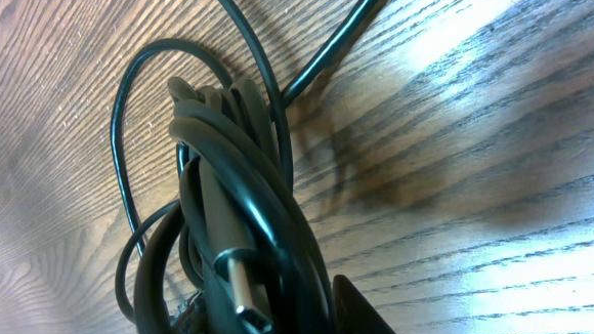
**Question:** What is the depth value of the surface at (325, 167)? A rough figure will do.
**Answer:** 5 inches

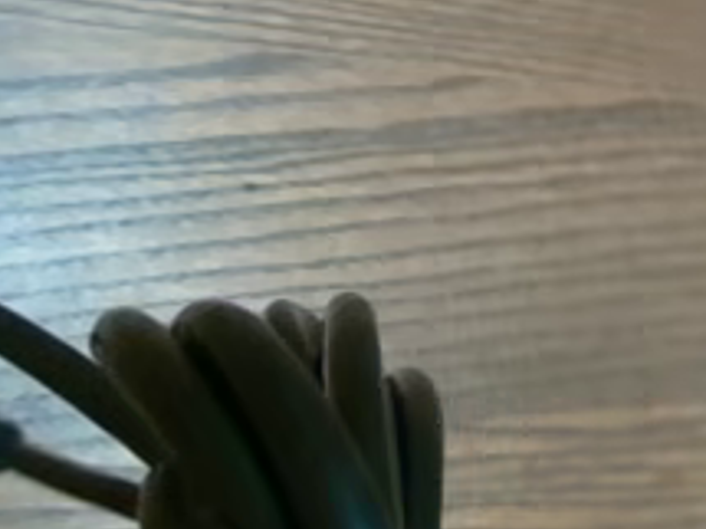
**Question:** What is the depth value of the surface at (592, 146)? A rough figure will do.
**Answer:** 16 inches

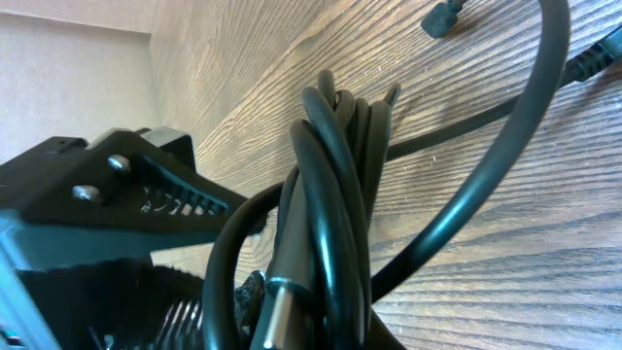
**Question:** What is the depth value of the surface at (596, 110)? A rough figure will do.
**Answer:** 5 inches

